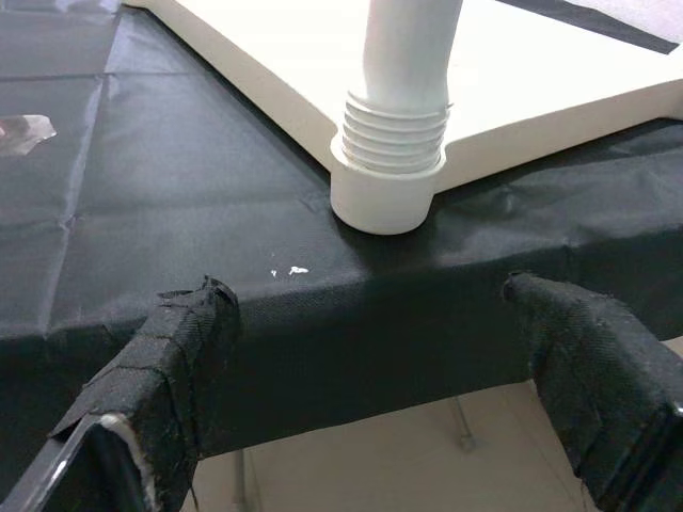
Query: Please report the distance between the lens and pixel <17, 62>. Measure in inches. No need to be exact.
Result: 14
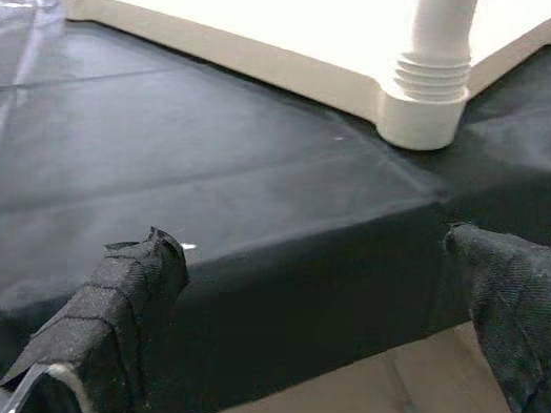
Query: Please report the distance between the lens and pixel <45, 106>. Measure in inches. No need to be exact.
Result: 13
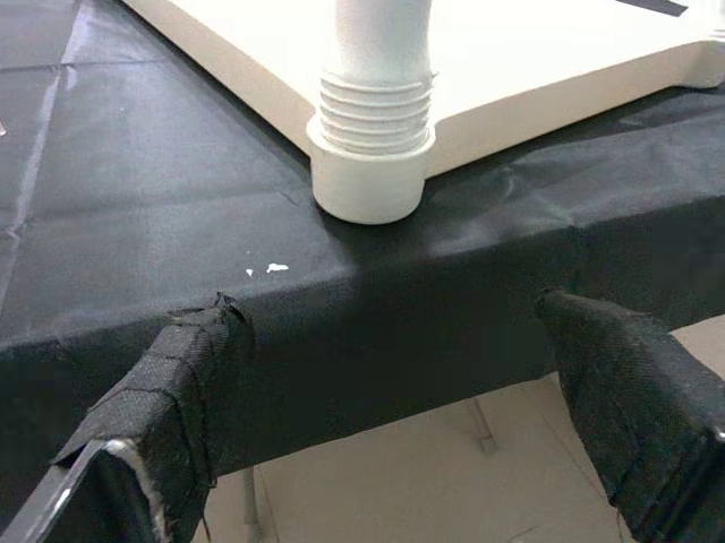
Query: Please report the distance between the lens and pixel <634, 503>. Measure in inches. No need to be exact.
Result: 3
